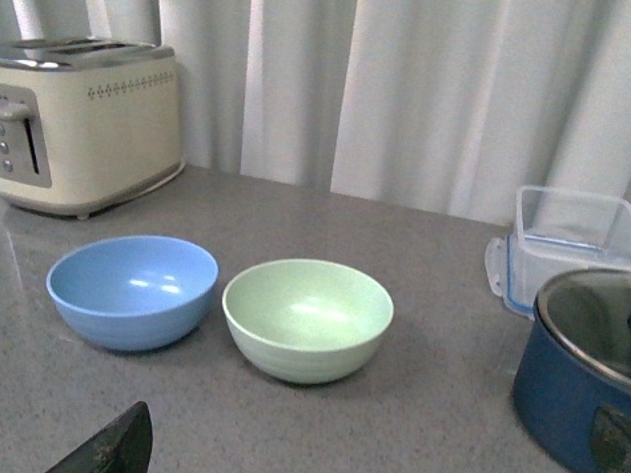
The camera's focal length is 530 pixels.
Query: What's the horizontal offset of the blue bowl near (132, 292) from the tool tip in this view, in metres? Round it. Use a full sentence.
Result: The side offset from the fingertips to the blue bowl near (132, 292) works out to 0.18 m left.
Query: Forward gap along the gripper's pointing direction between gripper tips and the green bowl near (309, 319), in metres? Round it. Use a full sentence.
Result: Only counting the approach direction, the green bowl near (309, 319) is forward of the fingertip plane by 0.33 m.
Query: Along the line the hand is pointing, how far ahead of the fingertips does the blue bowl near (132, 292) lie, in metres? Round it. Use a full sentence.
Result: Only counting the approach direction, the blue bowl near (132, 292) is forward of the fingertip plane by 0.34 m.
Query: Operator question: is the green bowl near (309, 319) on the right of the gripper?
Result: Nope.
